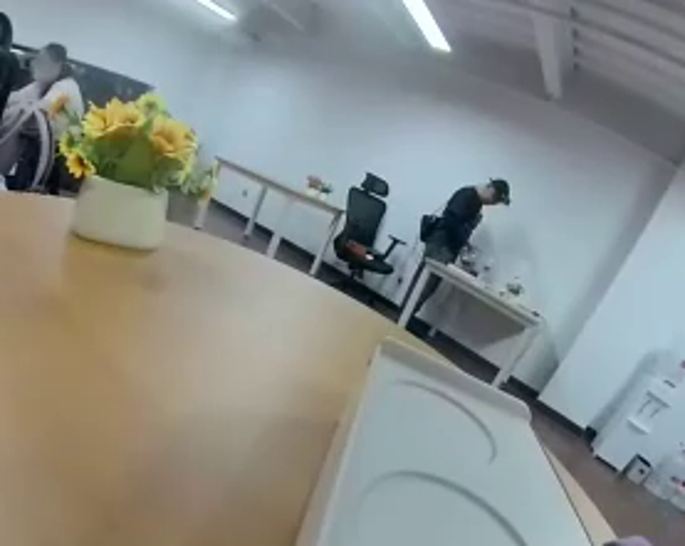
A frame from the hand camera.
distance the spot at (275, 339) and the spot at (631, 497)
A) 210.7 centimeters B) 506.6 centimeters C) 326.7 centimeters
C) 326.7 centimeters
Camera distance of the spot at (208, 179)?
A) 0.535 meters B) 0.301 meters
A) 0.535 meters
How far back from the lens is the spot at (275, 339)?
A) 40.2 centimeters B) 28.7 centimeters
A) 40.2 centimeters
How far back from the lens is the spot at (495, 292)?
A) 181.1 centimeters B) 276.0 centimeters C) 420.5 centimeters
B) 276.0 centimeters
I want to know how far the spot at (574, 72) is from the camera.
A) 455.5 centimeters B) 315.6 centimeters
B) 315.6 centimeters
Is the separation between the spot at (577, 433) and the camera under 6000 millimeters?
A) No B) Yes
B) Yes
